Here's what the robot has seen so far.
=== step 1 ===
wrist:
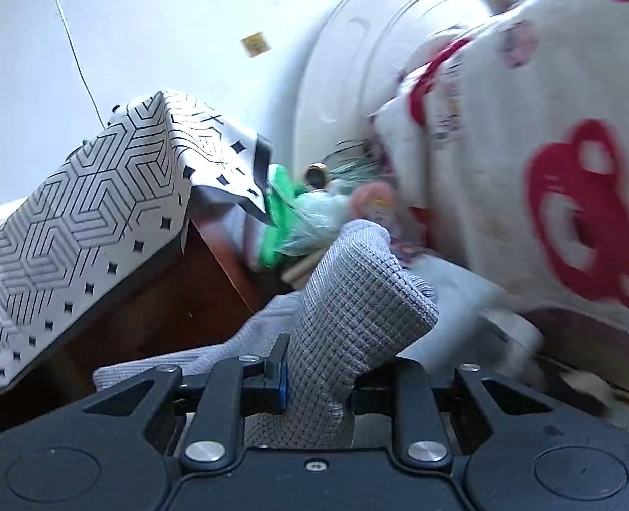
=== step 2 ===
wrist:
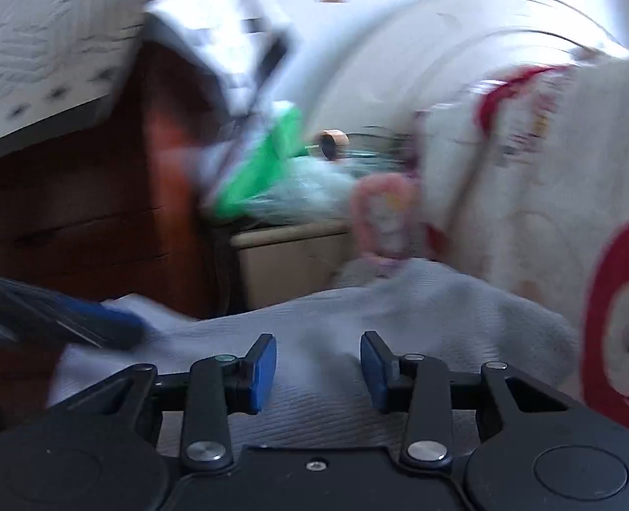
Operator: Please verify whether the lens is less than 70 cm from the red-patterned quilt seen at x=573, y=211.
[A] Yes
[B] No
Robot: A
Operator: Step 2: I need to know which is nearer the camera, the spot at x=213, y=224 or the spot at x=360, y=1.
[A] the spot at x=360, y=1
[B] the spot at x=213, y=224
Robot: B
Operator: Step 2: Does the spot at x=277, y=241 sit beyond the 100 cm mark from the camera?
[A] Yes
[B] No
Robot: B
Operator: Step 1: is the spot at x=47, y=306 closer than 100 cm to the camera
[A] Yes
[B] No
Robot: A
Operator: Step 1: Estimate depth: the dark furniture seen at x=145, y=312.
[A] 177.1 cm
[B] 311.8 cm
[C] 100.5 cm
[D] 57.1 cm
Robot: D
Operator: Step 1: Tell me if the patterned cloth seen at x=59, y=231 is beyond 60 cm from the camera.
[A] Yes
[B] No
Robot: B
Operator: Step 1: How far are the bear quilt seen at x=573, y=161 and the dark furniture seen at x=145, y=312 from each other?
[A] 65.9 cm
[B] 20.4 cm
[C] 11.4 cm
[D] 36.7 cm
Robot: A
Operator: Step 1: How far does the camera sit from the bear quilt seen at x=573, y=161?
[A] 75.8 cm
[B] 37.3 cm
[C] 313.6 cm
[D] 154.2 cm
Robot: B
